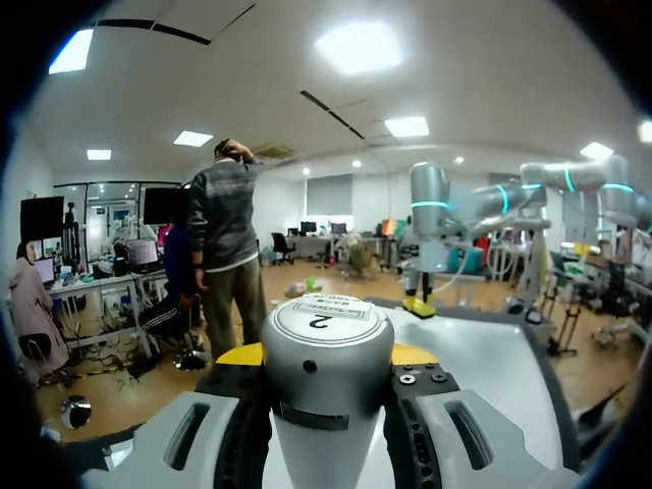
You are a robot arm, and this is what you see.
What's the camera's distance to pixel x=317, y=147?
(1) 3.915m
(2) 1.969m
(1)
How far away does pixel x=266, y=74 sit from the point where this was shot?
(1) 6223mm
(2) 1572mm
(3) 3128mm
(2)
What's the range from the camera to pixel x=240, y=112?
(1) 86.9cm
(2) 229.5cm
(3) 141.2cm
(2)
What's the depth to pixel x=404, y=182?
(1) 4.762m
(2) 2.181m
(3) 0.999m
(1)
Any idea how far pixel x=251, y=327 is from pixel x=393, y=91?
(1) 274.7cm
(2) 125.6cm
(1)
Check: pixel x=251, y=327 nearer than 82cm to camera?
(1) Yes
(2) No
(2)
